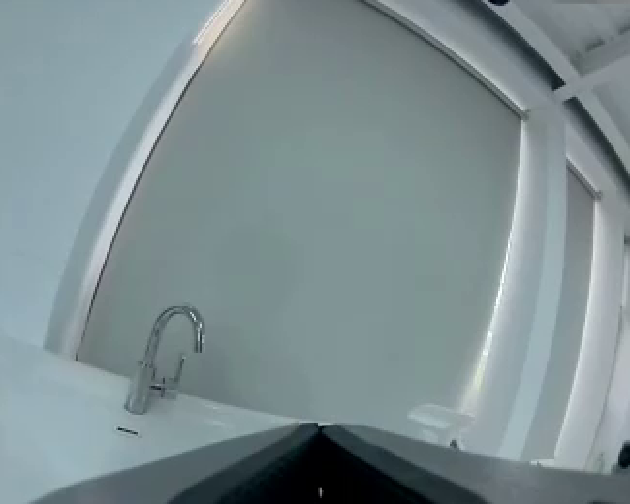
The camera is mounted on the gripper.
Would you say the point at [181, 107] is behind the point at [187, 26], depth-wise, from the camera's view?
yes

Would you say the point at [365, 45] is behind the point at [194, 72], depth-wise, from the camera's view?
yes

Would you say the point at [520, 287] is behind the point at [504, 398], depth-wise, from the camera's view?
yes

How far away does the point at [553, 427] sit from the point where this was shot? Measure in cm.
137.9 cm from the camera.

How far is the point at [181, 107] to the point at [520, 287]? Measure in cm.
About 159.5 cm.

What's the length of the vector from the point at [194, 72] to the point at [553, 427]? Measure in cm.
Looks like 267.4 cm.

